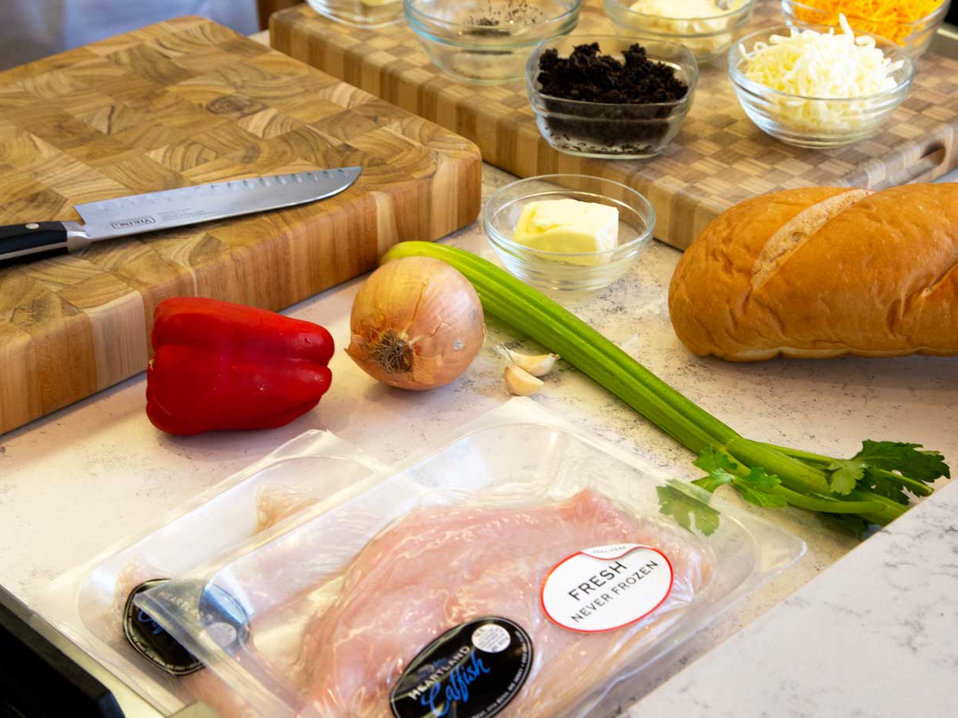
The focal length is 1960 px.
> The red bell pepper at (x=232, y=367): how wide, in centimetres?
6.6 cm.
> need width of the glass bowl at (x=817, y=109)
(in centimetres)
10.3 cm.
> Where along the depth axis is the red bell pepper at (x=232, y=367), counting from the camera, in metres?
1.045 m.
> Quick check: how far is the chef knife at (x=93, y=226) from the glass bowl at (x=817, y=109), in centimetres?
46.4 cm.
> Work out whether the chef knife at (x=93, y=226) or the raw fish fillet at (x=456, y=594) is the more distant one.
The chef knife.
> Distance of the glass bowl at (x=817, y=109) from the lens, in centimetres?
125.6 cm.
